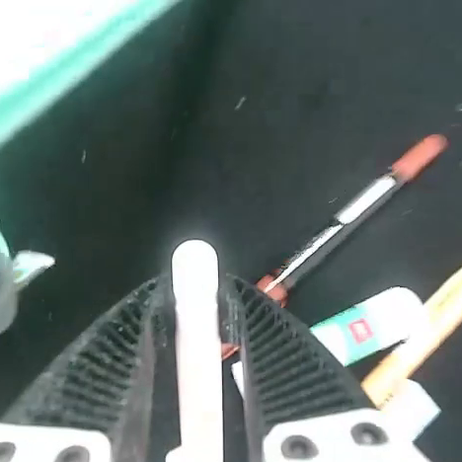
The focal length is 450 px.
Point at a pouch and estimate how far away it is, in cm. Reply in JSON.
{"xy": [38, 59], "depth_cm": 18.6}
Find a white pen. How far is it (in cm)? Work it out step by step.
Location: (195, 327)
Edges: (176, 356), (221, 356)
Apparent size = 221 - 176 = 45 px
Real size ≈ 1.3 cm
Depth = focal length × real size / apparent size = 450 × 1.3 / 45 = 13.0 cm
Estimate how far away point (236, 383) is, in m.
0.190
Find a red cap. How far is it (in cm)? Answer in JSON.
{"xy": [420, 157], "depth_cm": 21.2}
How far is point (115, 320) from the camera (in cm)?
10.9
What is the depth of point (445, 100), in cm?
21.9
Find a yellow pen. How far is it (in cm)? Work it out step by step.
Location: (441, 316)
Edges: (424, 305), (452, 332)
Apparent size = √((452 - 424)² + (332 - 305)²) = 39 px
Real size ≈ 1.7 cm
Depth = focal length × real size / apparent size = 450 × 1.7 / 39 = 19.6 cm
